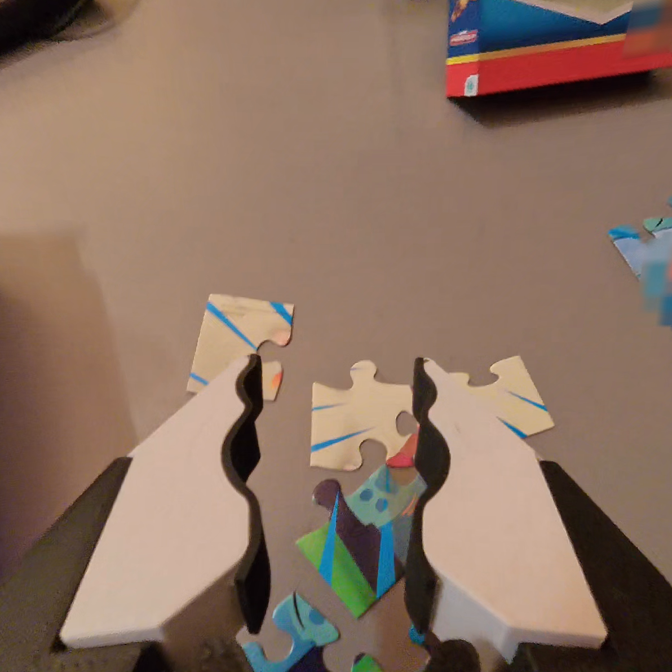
For this image, determine the depth of point (x=198, y=361).

23.8 centimetres

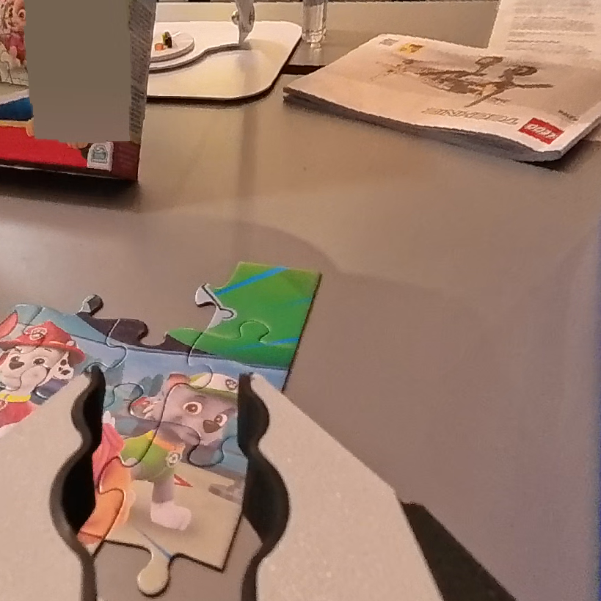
For this image, determine the depth of point (x=32, y=259).

32.6 centimetres

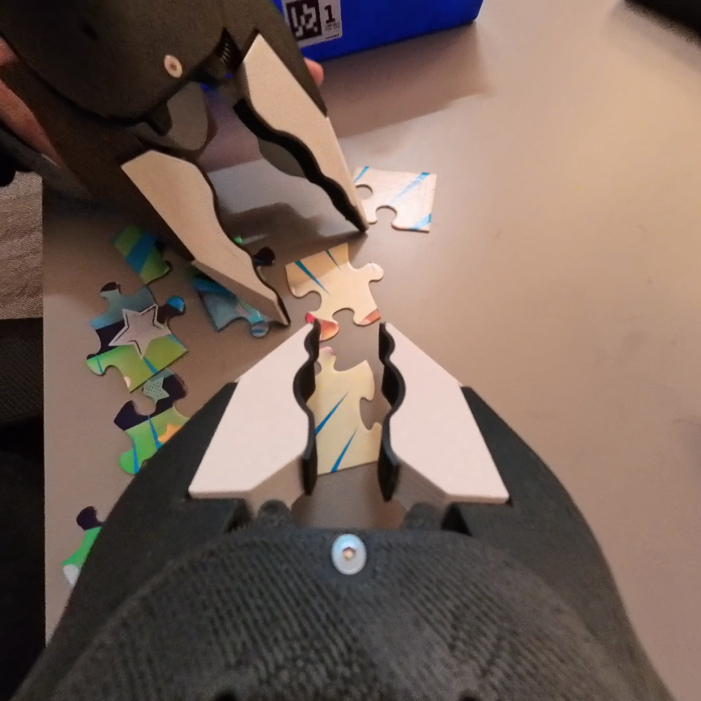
For this image, determine the depth of point (x=352, y=440).

16.9 centimetres

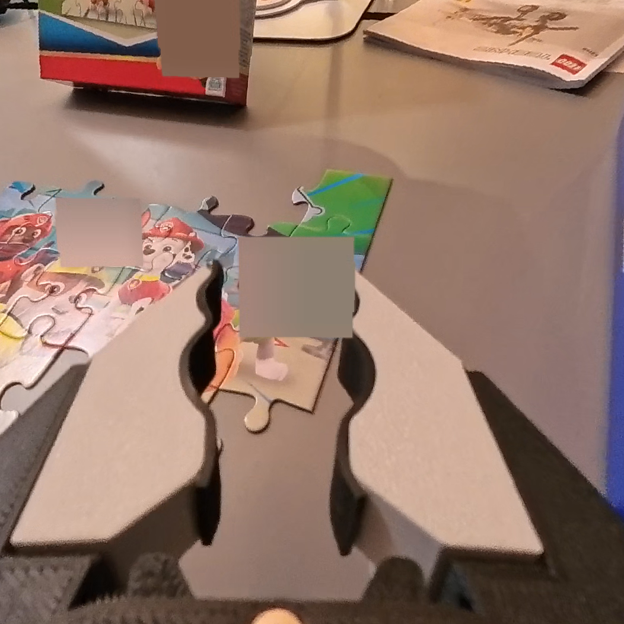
For this image, determine the depth of point (x=494, y=276).

25.2 centimetres

